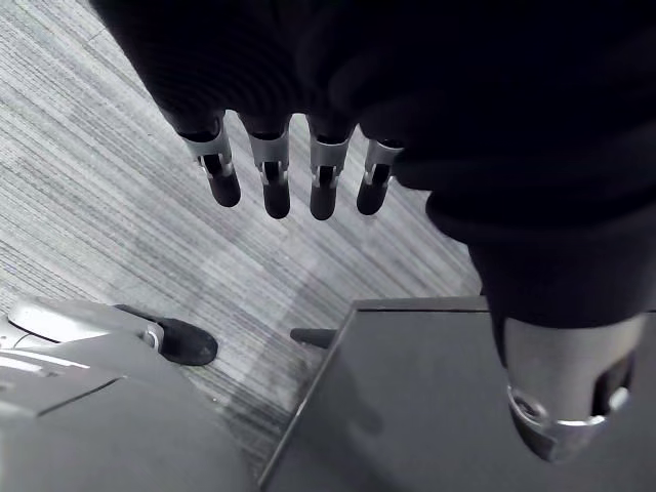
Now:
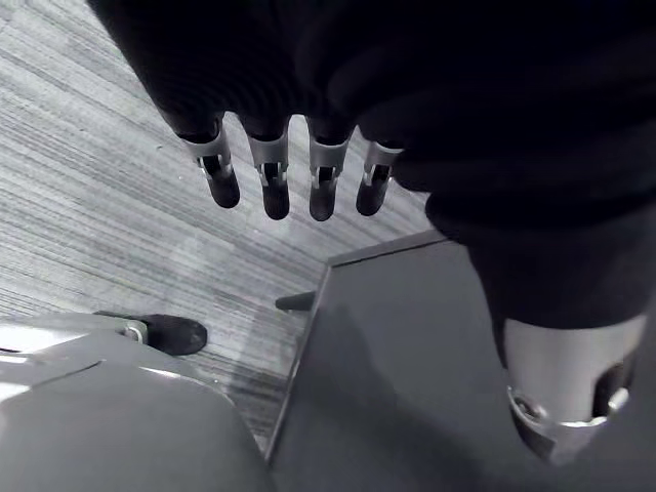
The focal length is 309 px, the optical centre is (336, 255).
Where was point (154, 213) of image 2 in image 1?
[195, 221]
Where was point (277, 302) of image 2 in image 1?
[292, 332]
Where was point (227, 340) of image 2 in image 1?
[234, 359]
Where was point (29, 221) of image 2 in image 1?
[80, 207]
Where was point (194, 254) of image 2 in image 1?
[223, 268]
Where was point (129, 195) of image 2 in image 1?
[177, 200]
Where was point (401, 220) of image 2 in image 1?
[431, 275]
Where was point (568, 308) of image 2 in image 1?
on the gripper
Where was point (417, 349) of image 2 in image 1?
[442, 424]
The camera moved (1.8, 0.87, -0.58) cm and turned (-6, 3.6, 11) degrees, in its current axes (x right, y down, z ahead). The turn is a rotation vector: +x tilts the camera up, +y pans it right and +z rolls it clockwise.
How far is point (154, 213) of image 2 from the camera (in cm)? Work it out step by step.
Same point in image 1: (195, 221)
Lens distortion: small
With the camera's turn undone = (195, 221) rotated by (6, -3.6, -11) degrees = (162, 217)
Disparity in x = 162 - 154 = 8 px, too small to triangulate
Depth by eye ≈ 55.6 cm
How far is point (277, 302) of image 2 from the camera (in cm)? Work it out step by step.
Same point in image 1: (292, 332)
Lens distortion: small
With the camera's turn undone = (292, 332) rotated by (6, -3.6, -11) degrees = (286, 308)
Disparity in x = 286 - 277 = 9 px, too small to triangulate
Depth by eye ≈ 64.2 cm
